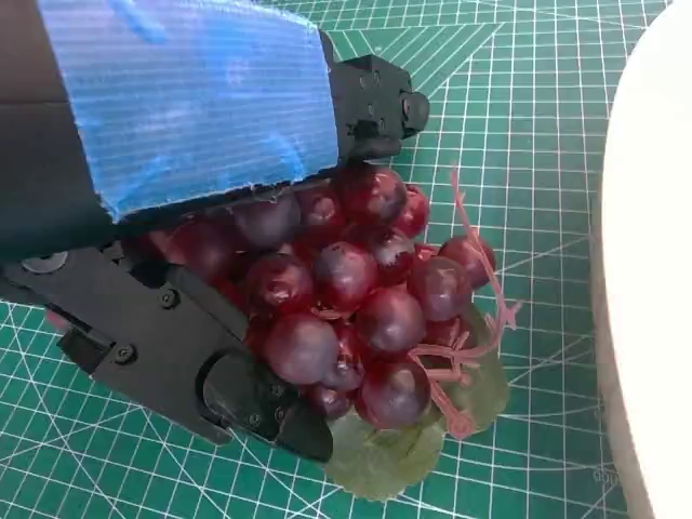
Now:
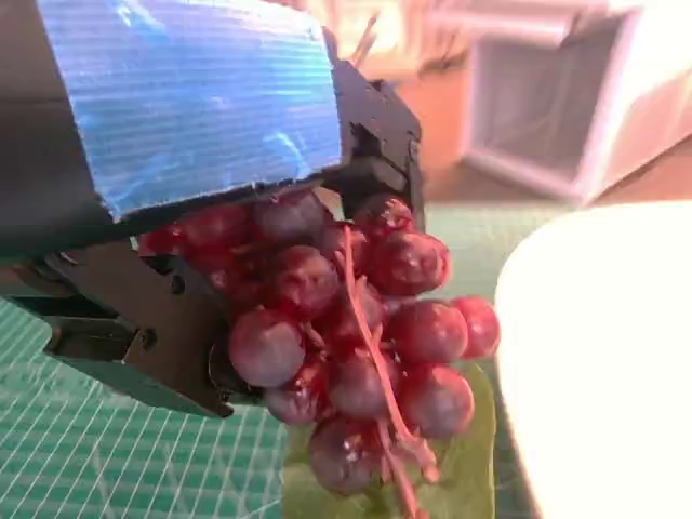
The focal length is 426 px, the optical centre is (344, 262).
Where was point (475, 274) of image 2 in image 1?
[567, 79]
